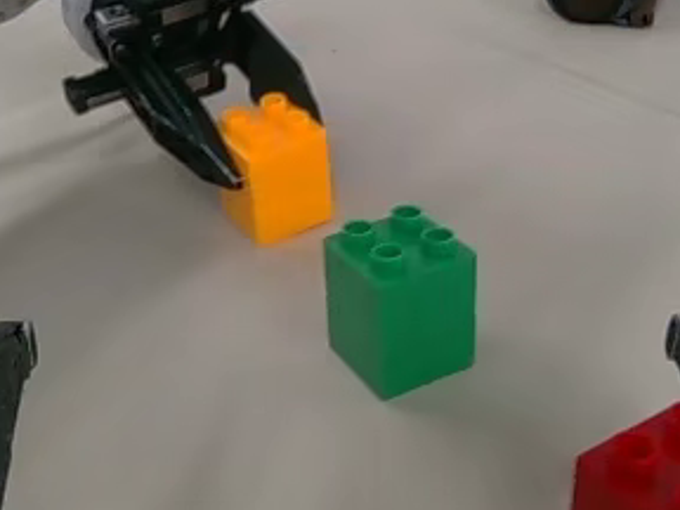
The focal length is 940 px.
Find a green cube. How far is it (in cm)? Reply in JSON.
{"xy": [402, 277], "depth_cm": 24.2}
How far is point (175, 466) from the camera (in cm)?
24.0
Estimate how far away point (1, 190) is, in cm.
39.2
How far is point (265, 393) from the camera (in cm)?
26.4
